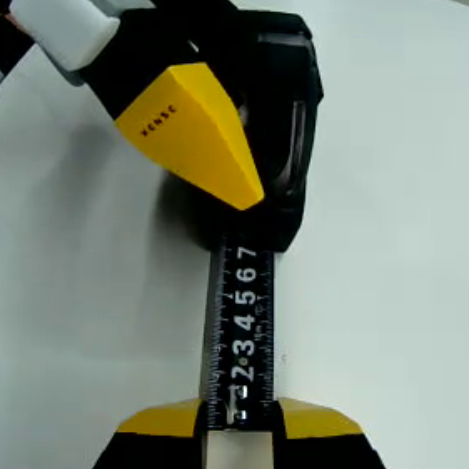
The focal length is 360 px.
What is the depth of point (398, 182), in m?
0.18
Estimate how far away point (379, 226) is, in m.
0.16
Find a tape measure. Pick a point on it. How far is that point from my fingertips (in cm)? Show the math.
Where the fingertips would meet: pixel (240, 396), depth ≈ 12.5 cm
Tape measure: pixel (241, 326), depth ≈ 12.5 cm
Ahead = object depth − fingertip depth = 12.5 − 12.5 = 0.0 cm
Right of the fingertips ≈ 0.0 cm
Down from the fingertips ≈ -2.9 cm
Straight-line distance = √(ahead² + right² + down²) = √(0.0² + 0.0² + (-2.9)²) = 2.9 cm
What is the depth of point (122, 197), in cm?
17.5
